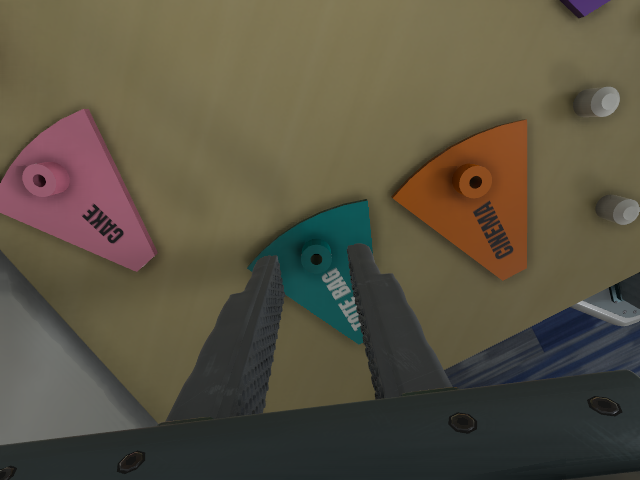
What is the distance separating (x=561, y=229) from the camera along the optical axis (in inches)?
9.42

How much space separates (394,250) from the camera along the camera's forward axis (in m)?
0.242

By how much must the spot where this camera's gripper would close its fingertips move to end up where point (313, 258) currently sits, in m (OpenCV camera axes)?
(-0.002, -0.005, 0.029)

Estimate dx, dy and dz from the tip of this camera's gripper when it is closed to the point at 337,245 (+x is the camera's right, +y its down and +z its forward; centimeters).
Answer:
(1.3, -1.3, 2.8)

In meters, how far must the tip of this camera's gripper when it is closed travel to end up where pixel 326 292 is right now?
0.042

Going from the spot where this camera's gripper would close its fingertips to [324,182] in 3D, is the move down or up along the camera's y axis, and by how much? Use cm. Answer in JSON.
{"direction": "up", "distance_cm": 5.1}

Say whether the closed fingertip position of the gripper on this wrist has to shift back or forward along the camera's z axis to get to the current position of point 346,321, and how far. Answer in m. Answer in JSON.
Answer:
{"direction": "forward", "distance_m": 0.044}

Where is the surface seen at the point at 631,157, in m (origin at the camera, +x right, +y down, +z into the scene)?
(0.183, -0.048, 0.227)

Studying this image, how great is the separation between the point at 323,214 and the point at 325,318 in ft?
0.227

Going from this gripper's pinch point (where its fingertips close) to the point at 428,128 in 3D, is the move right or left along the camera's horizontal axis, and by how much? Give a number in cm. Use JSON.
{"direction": "right", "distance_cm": 6.4}

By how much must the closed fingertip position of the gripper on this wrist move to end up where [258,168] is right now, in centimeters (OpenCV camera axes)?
(-3.4, -5.8, 1.9)

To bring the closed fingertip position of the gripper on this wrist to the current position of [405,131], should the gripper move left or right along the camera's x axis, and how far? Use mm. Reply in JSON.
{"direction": "right", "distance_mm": 51}

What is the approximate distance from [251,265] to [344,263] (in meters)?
0.058

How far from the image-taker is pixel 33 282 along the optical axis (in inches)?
9.71

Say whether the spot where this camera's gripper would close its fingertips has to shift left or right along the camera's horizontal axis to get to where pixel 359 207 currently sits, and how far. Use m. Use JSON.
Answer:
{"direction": "right", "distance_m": 0.026}

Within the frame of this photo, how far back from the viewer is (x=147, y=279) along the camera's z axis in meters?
0.247

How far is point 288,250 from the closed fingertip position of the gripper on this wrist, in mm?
35

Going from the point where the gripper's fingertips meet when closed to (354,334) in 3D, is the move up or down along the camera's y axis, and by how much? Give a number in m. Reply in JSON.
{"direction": "down", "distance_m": 0.046}

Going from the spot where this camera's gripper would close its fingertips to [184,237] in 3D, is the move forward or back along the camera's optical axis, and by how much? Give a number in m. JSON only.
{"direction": "forward", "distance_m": 0.031}

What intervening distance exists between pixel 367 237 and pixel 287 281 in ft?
0.187
